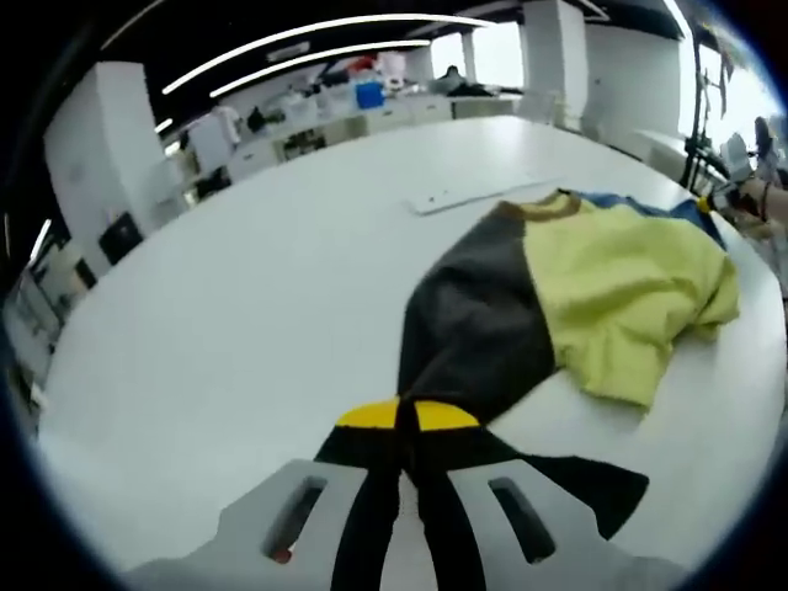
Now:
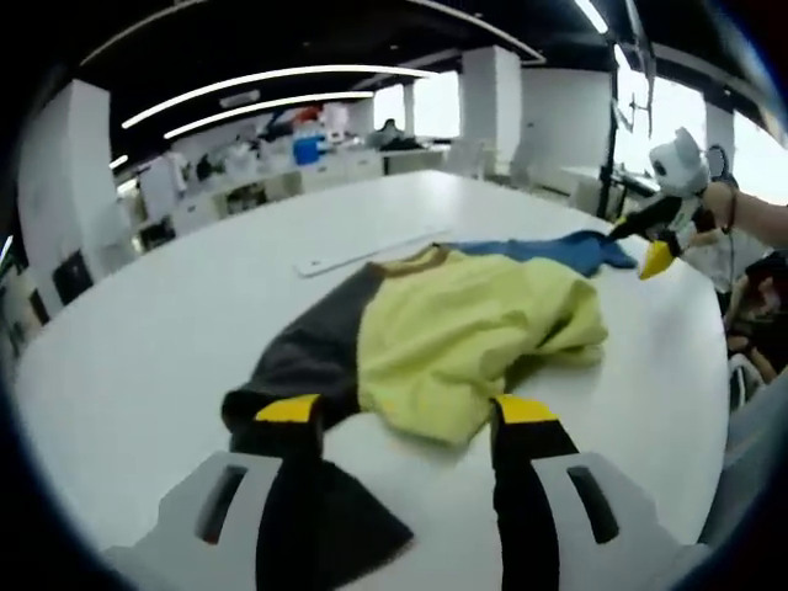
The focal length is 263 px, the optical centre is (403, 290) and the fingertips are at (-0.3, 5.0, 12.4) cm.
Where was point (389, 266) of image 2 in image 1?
[526, 208]
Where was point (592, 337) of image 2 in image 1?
[728, 317]
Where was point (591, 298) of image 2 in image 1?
[732, 276]
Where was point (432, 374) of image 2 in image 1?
[621, 329]
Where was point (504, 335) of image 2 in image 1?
[676, 299]
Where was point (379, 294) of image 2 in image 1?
[529, 237]
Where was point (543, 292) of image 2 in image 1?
[701, 261]
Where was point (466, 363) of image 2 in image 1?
[651, 323]
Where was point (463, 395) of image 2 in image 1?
[652, 357]
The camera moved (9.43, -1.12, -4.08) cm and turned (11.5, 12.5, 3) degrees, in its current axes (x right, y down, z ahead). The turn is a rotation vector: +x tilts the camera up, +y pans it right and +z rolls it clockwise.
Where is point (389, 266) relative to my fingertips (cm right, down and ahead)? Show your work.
In image 1: (526, 208)
Lens distortion: too large to triangulate
Depth ≈ 35.1 cm
Right of the camera = (x - centre x) · depth / focal length = (389 - 403) · 35.1 / 263 = -1.9 cm
Down from the camera = (y - centre y) · depth / focal length = (266 - 290) · 35.1 / 263 = -3.2 cm
Offset = (right, down, depth) - fingertips = (-1.9, -3.2, 35.1) - (-0.3, 5.0, 12.4) = (-1.6, -8.2, 22.7) cm
Between the fingers? no
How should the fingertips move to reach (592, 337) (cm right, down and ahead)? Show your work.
In image 1: (728, 317)
Lens distortion: too large to triangulate
Depth ≈ 17.0 cm
Right of the camera ≈ 15.3 cm
Down from the camera ≈ 3.9 cm
Offset = (right, down, depth) - fingertips = (15.3, 3.9, 17.0) - (-0.3, 5.0, 12.4) = (15.6, -1.1, 4.6) cm
Between the fingers? no
